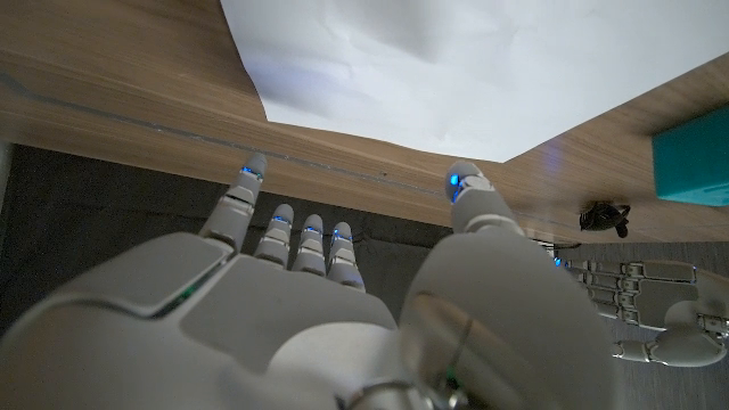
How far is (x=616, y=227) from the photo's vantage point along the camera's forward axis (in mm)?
411

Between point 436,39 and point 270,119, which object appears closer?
point 436,39

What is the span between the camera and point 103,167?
552 mm

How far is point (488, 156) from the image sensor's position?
294 mm

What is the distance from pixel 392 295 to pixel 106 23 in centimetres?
80.3

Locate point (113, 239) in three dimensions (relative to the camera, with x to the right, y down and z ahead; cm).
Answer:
(-55.1, 5.9, 56.5)

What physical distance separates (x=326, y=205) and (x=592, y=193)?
56.8 centimetres

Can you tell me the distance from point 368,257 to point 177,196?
52.7cm

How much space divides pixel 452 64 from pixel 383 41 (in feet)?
0.16

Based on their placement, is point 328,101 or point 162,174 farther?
point 162,174

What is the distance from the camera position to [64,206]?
1.753 ft

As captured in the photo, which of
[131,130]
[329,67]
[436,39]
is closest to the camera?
[436,39]

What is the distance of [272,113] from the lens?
0.25 meters

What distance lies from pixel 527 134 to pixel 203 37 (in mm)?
281

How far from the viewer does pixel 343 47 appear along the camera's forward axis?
0.17 m

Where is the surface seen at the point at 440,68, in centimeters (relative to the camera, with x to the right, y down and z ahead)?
(5.6, -9.1, 17.5)

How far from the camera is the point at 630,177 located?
30.6cm

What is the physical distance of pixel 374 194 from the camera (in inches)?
20.11

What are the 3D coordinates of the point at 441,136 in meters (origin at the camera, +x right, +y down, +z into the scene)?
(0.085, -0.072, 0.262)

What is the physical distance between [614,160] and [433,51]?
0.25 metres

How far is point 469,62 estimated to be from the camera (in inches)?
6.56

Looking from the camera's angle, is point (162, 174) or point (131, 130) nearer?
point (131, 130)

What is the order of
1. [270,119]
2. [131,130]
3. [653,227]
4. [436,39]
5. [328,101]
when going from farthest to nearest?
[653,227]
[131,130]
[270,119]
[328,101]
[436,39]
